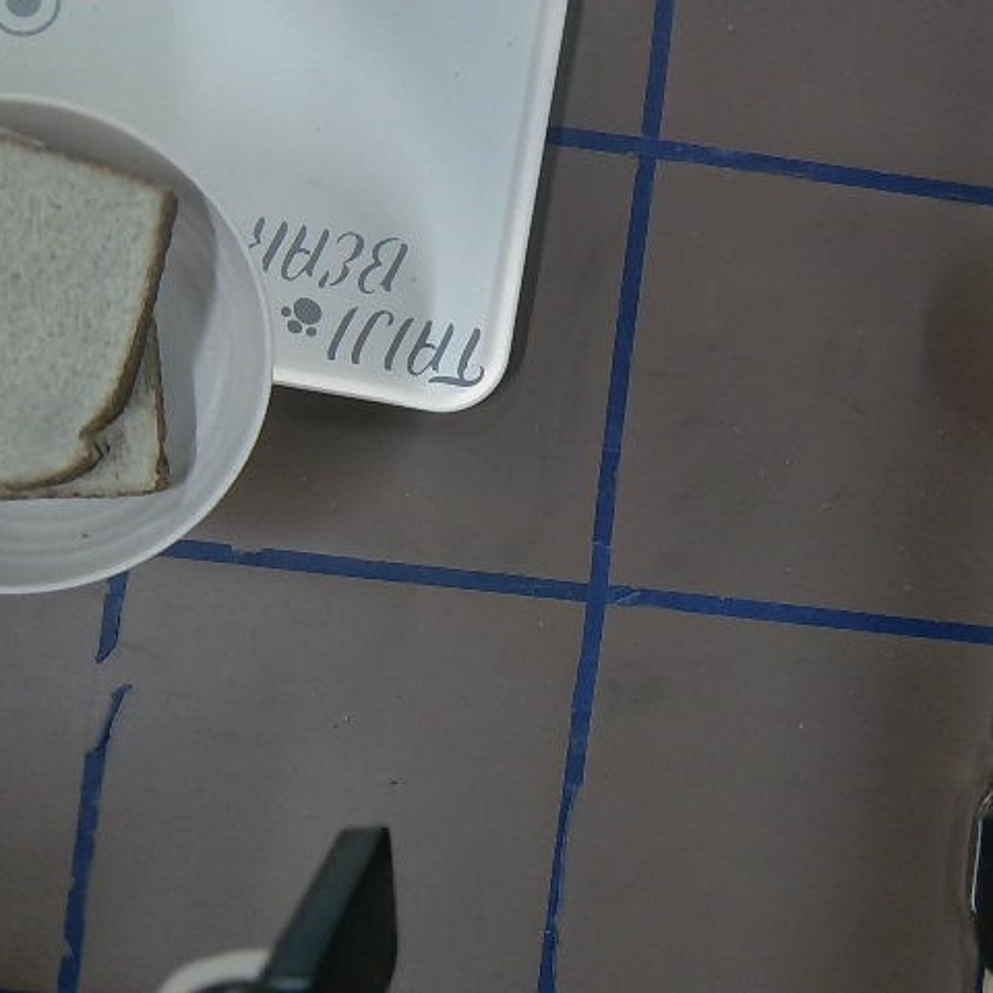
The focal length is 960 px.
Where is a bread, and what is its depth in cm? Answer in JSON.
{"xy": [54, 238], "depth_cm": 35.9}
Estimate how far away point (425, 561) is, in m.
0.502
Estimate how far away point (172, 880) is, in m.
0.489
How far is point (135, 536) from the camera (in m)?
0.389
